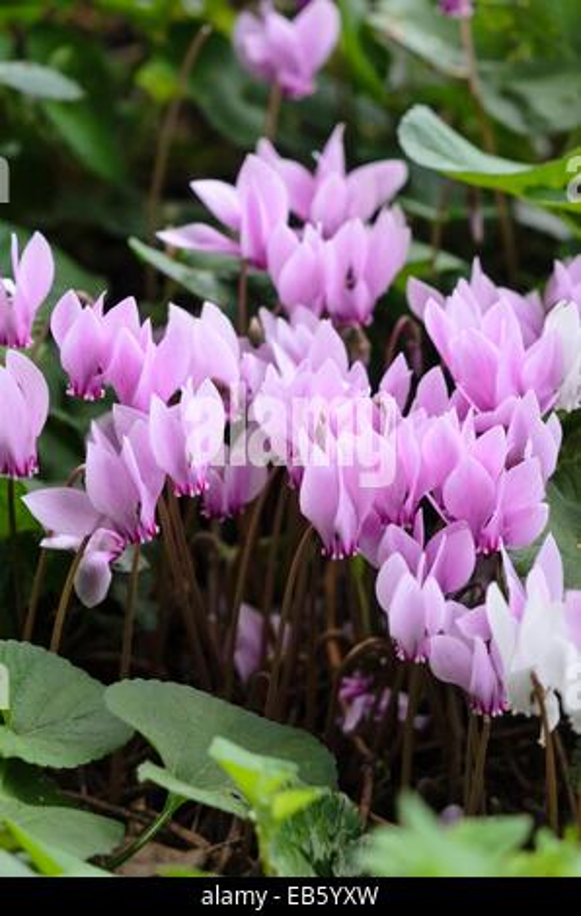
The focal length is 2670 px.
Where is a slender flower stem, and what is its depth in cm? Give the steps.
Position in the image: (170, 135)
Endpoints: (149, 295), (201, 26)
Size in the image = sqrt((201 - 149)^2 + (295 - 26)^2) = 274 px
True size ≈ 7.2 cm
Depth = focal length * true size / size in the image = 2670 * 7.2 / 274 = 70.2 cm
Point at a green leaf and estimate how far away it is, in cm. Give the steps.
Position in the image: (195, 735)
Endpoints: (110, 708), (334, 778)
Size in the image = sqrt((334 - 110)^2 + (778 - 708)^2) = 235 px
True size ≈ 4.3 cm
Depth = focal length * true size / size in the image = 2670 * 4.3 / 235 = 48.9 cm
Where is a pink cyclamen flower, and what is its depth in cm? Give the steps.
Position in the image: (104, 501)
Endpoints: (77, 593), (137, 414)
Size in the image = sqrt((137 - 77)^2 + (593 - 414)^2) = 189 px
True size ≈ 3.6 cm
Depth = focal length * true size / size in the image = 2670 * 3.6 / 189 = 50.9 cm
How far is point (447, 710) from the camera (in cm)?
56.0
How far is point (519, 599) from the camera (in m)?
0.476
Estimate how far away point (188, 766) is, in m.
0.489
